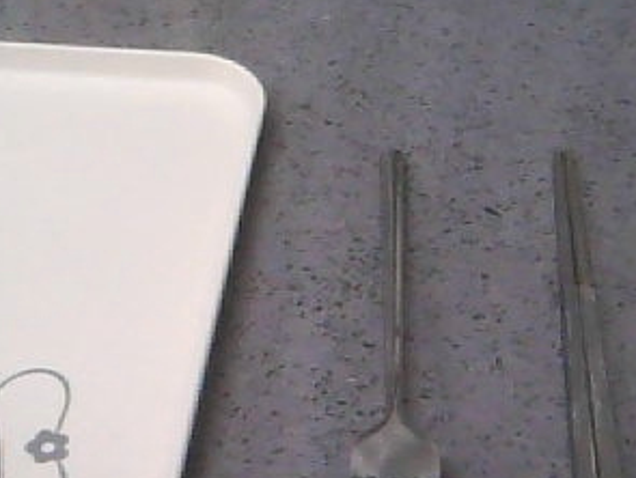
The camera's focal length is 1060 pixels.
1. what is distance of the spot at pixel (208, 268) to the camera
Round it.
0.35 meters
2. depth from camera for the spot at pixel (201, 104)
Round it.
0.42 meters
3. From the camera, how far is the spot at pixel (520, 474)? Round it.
0.30 meters
